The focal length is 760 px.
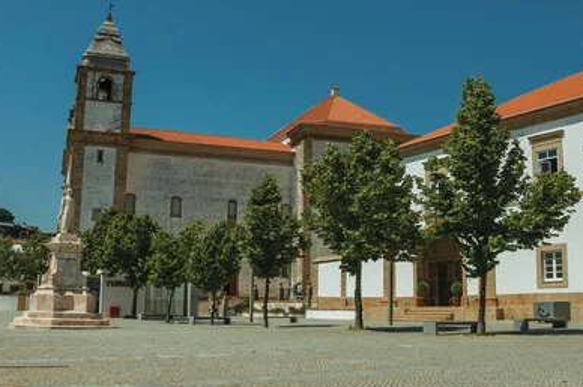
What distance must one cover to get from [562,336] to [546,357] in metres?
7.99

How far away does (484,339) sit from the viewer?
2219 centimetres

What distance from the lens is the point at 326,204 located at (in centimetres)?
2998

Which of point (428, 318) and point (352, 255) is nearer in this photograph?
point (352, 255)

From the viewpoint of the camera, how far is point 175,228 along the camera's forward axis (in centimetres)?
6598

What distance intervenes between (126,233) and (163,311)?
694 centimetres

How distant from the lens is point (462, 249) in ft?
85.6

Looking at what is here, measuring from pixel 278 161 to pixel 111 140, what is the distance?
15393mm

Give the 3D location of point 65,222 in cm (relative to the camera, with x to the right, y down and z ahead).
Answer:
(-1006, 130, 3399)

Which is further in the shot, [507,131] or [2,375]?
[507,131]

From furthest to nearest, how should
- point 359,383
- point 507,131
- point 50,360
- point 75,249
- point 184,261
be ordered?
1. point 184,261
2. point 75,249
3. point 507,131
4. point 50,360
5. point 359,383

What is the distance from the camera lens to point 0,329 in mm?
29853

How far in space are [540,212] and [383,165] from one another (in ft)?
23.6

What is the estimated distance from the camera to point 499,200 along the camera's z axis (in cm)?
2502

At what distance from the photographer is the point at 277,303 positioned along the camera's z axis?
60684mm

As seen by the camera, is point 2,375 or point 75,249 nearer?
point 2,375

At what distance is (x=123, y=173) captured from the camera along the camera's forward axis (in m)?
63.3

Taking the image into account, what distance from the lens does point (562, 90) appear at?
3851cm

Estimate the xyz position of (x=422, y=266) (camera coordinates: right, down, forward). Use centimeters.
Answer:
(752, 416, 4357)

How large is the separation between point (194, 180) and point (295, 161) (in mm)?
9382

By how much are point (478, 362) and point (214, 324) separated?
929 inches

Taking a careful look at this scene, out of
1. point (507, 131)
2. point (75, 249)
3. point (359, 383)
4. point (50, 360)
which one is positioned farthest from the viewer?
point (75, 249)

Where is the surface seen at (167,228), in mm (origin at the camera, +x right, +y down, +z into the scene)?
(-10682, 3039, 65793)
